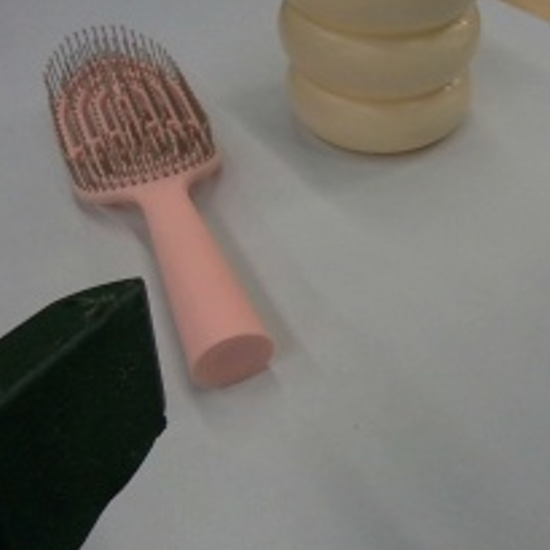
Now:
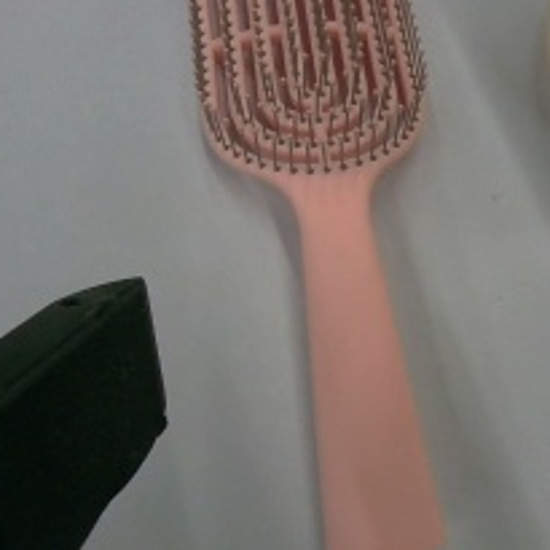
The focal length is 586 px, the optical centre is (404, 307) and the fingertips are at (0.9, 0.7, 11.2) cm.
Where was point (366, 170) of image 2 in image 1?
[182, 175]
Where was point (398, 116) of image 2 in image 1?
[200, 152]
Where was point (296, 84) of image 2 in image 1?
[131, 152]
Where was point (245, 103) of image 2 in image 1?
[100, 168]
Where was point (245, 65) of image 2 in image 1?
[98, 154]
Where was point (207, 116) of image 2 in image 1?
[76, 183]
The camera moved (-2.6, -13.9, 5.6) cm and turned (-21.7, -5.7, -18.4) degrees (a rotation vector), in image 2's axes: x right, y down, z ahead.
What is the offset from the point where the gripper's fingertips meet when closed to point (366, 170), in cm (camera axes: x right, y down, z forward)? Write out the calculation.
Match in image 1: (182, 175)
Lens distortion: small
Corrected for the turn = (182, 175) rotated by (21.7, 5.7, 18.4) degrees = (309, -152)
Disparity in y = -152 - 170 = -322 px
Pixels from centre = -152 - 307 = -459 px
Depth = (focal length * move down - pixels from centre * move ahead) / disparity = (586 * (-13.9) - (-459) * 5.6) / (-322) = (-8145.4 - (-2570.4)) / (-322) = -5575 / (-322) = 17.3 cm
Right of the camera = (x - centre x) * depth / focal length = (366 - 404) * 17.3 / 586 = -1.1 cm
Down from the camera = (y - centre y) * depth / focal length = (170 - 307) * 17.3 / 586 = -4.0 cm
Offset = (right, down, depth) - fingertips = (-1.1, -4.0, 17.3) - (0.9, 0.7, 11.2) = (-2.0, -4.7, 6.1) cm
Would the fingertips close on that exact spot? no
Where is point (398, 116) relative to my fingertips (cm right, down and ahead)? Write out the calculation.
Match in image 1: (200, 152)
Lens distortion: small
Corrected for the turn = (200, 152) rotated by (21.7, 5.7, 18.4) degrees = (336, -178)
Disparity in y = -178 - 116 = -294 px
Pixels from centre = -178 - 307 = -485 px
Depth = (focal length * move down - pixels from centre * move ahead) / disparity = (586 * (-13.9) - (-485) * 5.6) / (-294) = (-8145.4 - (-2716)) / (-294) = -5429.4 / (-294) = 18.5 cm
Right of the camera = (x - centre x) * depth / focal length = (398 - 404) * 18.5 / 586 = -0.2 cm
Down from the camera = (y - centre y) * depth / focal length = (116 - 307) * 18.5 / 586 = -6.0 cm
Offset = (right, down, depth) - fingertips = (-0.2, -6.0, 18.5) - (0.9, 0.7, 11.2) = (-1.1, -6.7, 7.3) cm
Would the fingertips close on that exact spot? no
